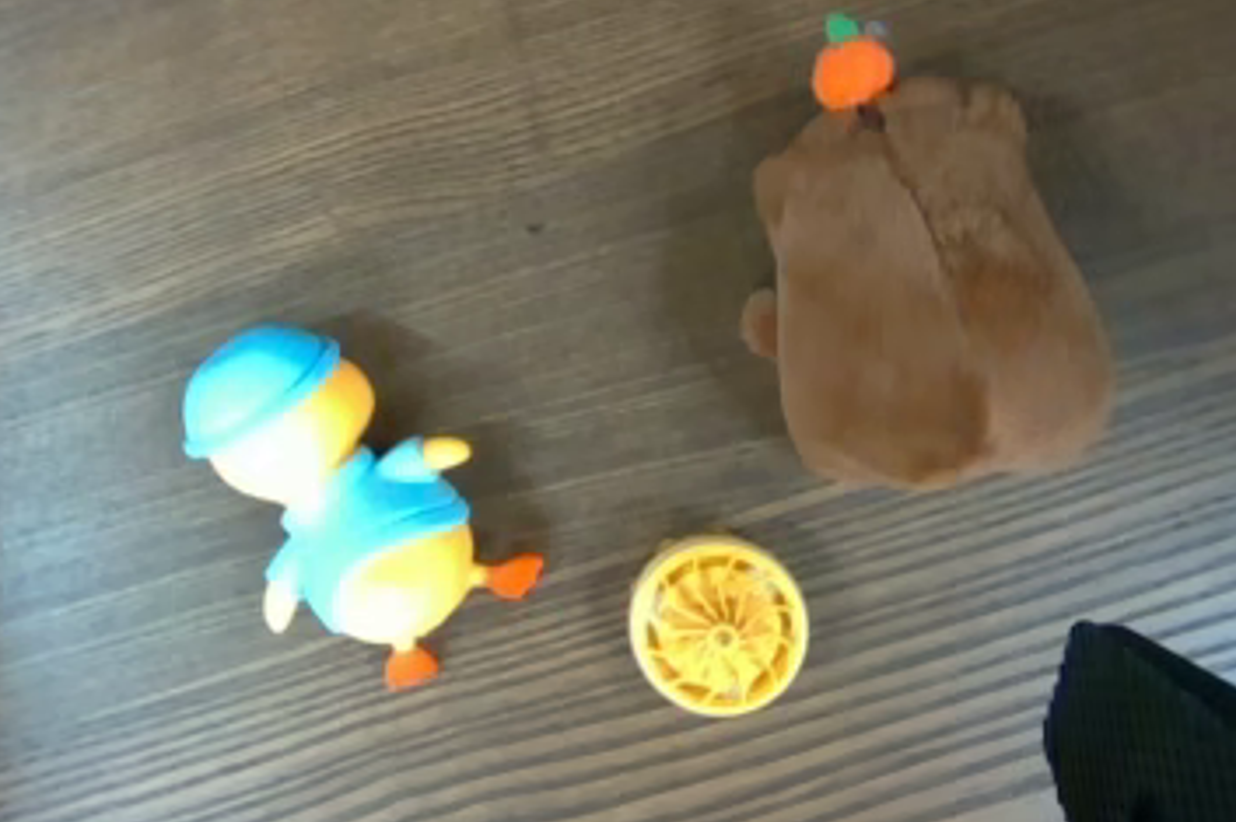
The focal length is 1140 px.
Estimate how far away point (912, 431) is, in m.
0.282
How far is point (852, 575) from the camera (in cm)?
35.0
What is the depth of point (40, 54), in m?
0.388
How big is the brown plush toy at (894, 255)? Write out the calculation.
True span ≈ 12.0 cm
Edge pixels: (822, 62), (977, 475)
Span in pixels = √((977 − 822)² + (475 − 62)²) = 441 px
